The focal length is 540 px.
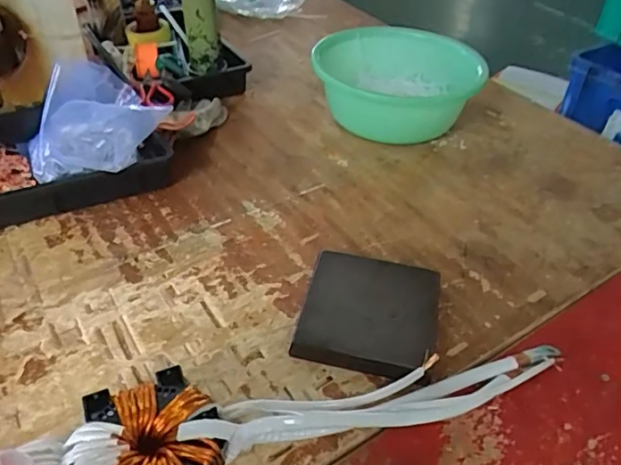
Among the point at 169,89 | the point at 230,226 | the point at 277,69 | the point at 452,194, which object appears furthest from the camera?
the point at 277,69

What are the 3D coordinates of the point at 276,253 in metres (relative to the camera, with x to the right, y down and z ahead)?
(-0.050, 0.030, 0.780)

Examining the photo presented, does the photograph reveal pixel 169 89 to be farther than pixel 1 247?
Yes

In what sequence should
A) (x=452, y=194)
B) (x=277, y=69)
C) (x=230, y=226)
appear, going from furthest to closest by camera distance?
(x=277, y=69)
(x=452, y=194)
(x=230, y=226)

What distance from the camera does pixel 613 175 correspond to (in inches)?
37.94

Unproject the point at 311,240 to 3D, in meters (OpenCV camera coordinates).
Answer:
(0.002, 0.013, 0.803)

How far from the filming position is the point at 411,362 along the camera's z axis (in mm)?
602

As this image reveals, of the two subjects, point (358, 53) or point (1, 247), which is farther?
point (358, 53)

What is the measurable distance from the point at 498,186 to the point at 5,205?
0.771 m

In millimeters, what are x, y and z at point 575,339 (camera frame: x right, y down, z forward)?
(335, 136, 680)

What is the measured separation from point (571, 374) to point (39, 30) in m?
0.967

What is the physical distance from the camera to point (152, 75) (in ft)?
3.567

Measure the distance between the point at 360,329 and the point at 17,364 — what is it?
1.305 ft

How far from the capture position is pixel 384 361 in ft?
1.987

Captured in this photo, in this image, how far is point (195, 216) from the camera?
838 mm

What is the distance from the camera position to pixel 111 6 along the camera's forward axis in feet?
4.048

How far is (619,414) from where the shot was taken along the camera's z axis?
0.609 meters

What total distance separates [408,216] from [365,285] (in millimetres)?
211

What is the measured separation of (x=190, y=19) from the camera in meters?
1.106

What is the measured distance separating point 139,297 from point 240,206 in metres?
0.233

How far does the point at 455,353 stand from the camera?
2.148ft

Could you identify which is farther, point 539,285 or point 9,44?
point 9,44

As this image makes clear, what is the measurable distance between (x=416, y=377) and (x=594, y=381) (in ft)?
0.768
